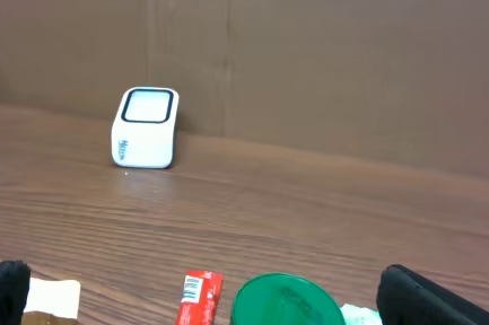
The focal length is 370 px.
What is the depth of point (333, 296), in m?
0.330
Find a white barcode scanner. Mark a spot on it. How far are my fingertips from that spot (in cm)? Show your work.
Where the fingertips would meet: at (203, 281), depth ≈ 9.5 cm
White barcode scanner: at (143, 125), depth ≈ 52.9 cm
Ahead = object depth - fingertip depth = 52.9 - 9.5 = 43.4 cm
Right of the fingertips ≈ -8.7 cm
Down from the fingertips ≈ -6.6 cm
Total distance = √(ahead² + right² + down²) = √(43.4² + (-8.7)² + (-6.6)²) = 44.8 cm
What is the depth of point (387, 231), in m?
0.422
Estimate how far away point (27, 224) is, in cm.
41.4
